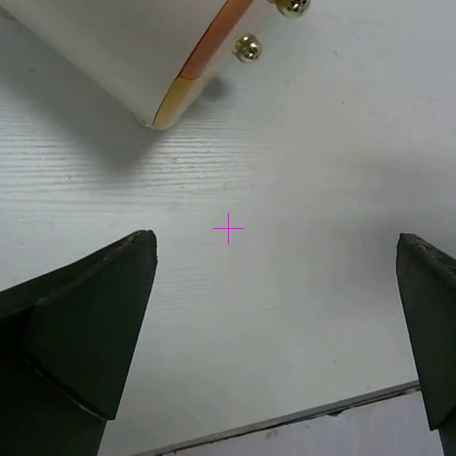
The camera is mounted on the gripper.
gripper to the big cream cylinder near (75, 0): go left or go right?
left
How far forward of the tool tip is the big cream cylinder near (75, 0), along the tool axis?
10.4 centimetres
